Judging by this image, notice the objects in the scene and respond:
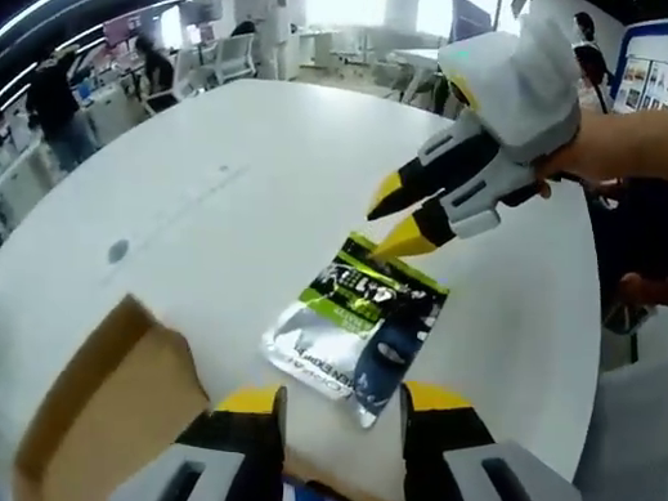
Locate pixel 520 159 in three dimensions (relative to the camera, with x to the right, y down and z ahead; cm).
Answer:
(10.5, -5.4, 12.2)

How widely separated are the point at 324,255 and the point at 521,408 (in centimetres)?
25.3

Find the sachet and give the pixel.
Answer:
(361,326)

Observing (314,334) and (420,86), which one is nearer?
(314,334)

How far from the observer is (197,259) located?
284mm

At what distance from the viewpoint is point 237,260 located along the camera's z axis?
28.2 cm

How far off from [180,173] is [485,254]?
485 mm

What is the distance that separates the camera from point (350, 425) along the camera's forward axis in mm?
176

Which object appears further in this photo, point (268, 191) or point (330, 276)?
point (268, 191)

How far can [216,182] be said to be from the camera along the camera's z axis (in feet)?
1.256

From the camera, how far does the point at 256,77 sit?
2.883 m

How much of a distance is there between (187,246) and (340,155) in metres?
0.273

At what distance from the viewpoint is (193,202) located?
0.351m

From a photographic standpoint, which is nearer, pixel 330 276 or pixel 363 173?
pixel 330 276

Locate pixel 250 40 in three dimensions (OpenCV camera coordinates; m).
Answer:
(-0.929, -2.297, 2.212)

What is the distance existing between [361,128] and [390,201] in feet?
1.143

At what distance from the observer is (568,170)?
0.116 m

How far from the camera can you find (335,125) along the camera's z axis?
510 millimetres
